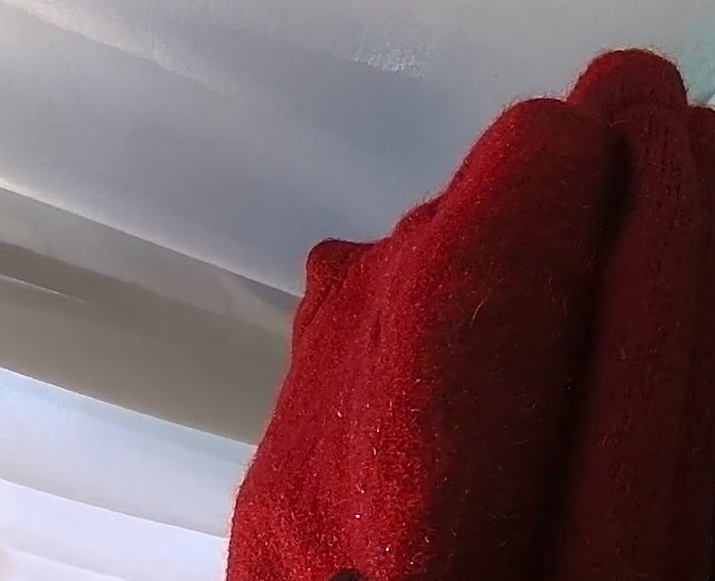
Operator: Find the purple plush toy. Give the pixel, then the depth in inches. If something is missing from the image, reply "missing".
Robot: missing
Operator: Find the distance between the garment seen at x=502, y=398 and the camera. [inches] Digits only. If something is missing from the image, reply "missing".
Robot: 4.2
